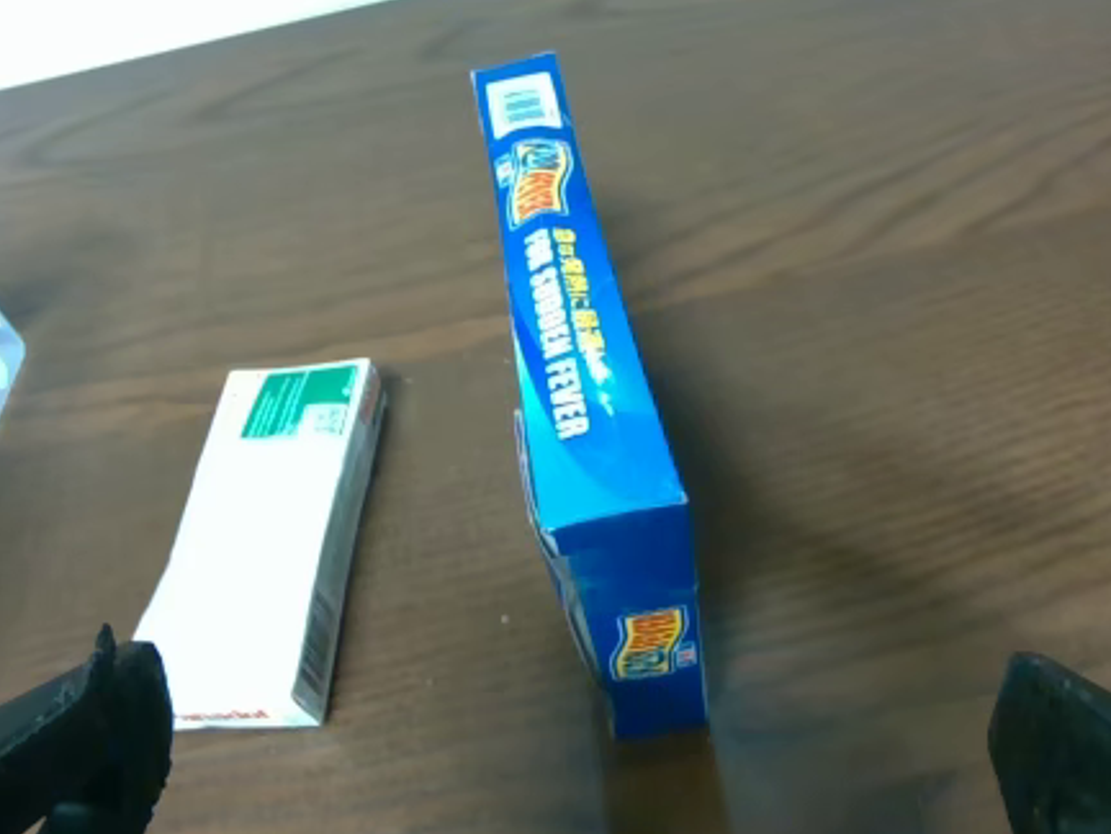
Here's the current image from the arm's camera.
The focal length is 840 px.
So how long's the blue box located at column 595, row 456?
19cm
